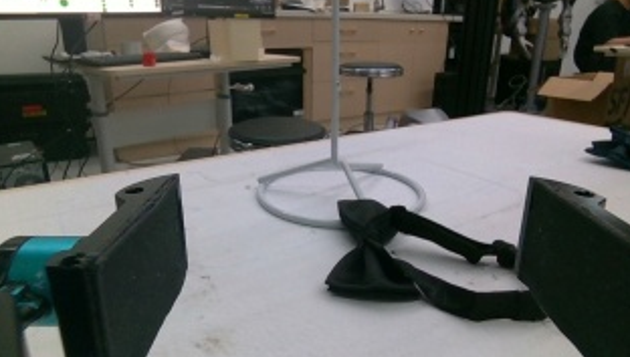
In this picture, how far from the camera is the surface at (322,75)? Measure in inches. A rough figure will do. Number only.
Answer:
117
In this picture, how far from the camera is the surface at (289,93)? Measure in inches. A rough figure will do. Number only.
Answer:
115
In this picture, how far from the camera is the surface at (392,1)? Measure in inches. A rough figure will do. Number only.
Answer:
139
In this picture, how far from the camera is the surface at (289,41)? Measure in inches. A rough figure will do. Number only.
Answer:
109
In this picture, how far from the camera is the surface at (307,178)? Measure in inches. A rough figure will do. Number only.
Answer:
16
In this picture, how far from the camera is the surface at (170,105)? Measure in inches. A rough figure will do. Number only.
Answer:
75
